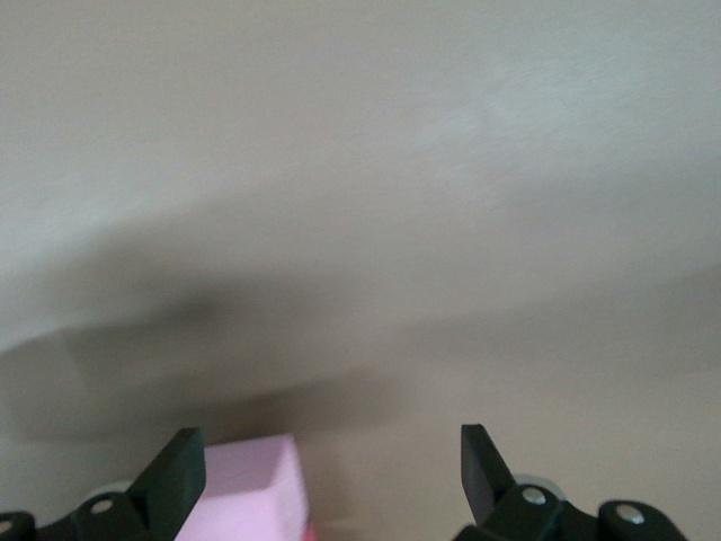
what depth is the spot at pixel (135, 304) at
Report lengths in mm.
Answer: 278 mm
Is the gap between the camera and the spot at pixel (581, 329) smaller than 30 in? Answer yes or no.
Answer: yes
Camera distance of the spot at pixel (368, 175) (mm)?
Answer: 269 mm
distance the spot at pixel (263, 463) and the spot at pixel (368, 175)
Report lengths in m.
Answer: 0.186 m
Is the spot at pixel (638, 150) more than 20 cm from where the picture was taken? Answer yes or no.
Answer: yes
